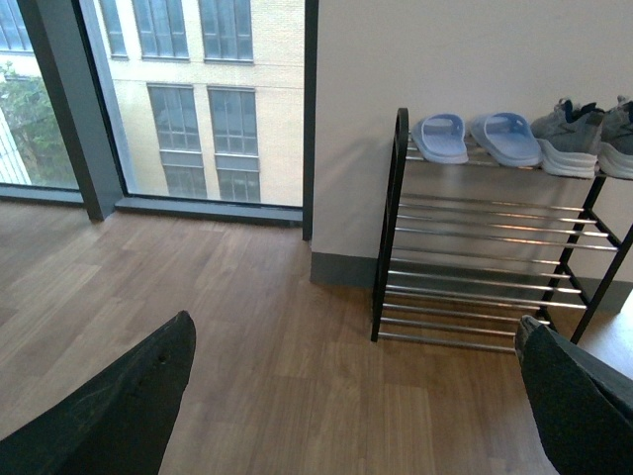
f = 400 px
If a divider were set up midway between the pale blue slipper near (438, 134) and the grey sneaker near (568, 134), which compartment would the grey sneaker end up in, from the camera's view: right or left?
right

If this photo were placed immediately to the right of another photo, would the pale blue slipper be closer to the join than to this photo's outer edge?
no

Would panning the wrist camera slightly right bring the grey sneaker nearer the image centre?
yes

